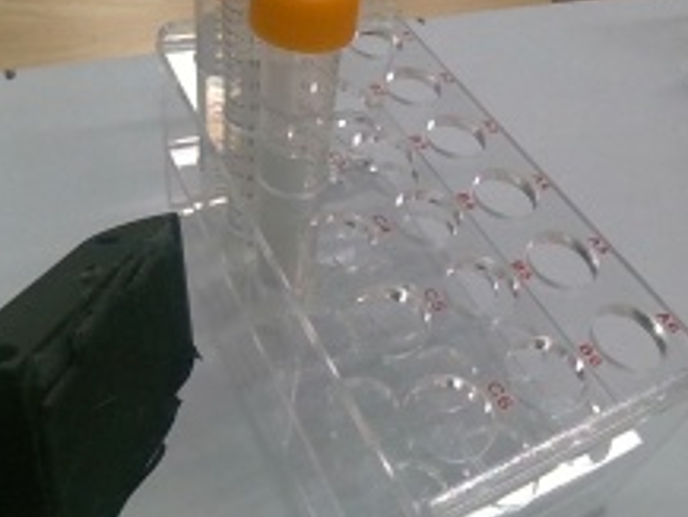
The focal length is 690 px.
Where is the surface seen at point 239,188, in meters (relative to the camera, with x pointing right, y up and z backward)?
(-0.025, 0.017, -0.167)

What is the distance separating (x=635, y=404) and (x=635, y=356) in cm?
1.3

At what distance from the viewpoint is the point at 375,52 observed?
0.684ft

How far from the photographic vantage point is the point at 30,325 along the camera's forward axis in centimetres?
7.1

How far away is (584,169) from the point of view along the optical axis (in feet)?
0.978

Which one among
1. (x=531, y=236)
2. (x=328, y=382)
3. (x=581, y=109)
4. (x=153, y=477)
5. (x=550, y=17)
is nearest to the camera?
(x=328, y=382)

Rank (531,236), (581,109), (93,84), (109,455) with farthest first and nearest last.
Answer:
1. (581,109)
2. (93,84)
3. (531,236)
4. (109,455)

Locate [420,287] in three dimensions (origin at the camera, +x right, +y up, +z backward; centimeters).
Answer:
(1.7, -0.6, -14.9)

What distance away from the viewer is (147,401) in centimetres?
8.5

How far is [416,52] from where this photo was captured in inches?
8.32

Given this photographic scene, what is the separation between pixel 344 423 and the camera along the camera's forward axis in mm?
133

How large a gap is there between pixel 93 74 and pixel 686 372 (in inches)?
10.18

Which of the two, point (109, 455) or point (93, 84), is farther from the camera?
point (93, 84)

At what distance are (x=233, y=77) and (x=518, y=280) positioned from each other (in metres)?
0.084

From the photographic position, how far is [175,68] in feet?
0.623

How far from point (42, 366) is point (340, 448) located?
8.2 centimetres

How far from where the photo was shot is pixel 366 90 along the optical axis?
7.68 inches

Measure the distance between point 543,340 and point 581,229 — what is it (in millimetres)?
38

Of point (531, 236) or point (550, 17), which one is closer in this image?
point (531, 236)

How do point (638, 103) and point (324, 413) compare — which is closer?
point (324, 413)

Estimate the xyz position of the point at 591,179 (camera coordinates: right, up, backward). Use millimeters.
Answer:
(109, 35, -294)

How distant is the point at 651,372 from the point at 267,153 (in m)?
0.096

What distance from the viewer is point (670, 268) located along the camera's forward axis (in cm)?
26.3
